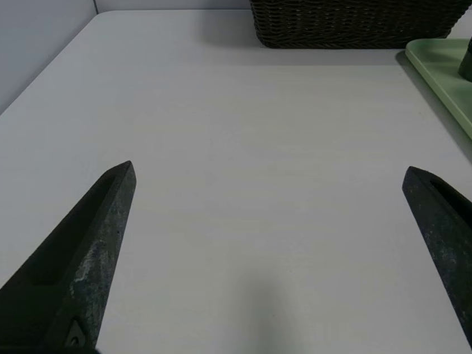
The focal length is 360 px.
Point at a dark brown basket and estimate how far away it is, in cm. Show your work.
Location: (312, 14)
Endpoints: (253, 15), (461, 15)
Apparent span = 461 − 253 = 208 px
Real span ≈ 23.8 cm
Distance from the camera = focal length × real span ÷ apparent span = 360 × 23.8 ÷ 208 = 41.2 cm
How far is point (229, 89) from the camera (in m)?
0.38
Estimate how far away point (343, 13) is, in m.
0.41
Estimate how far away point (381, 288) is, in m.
0.20
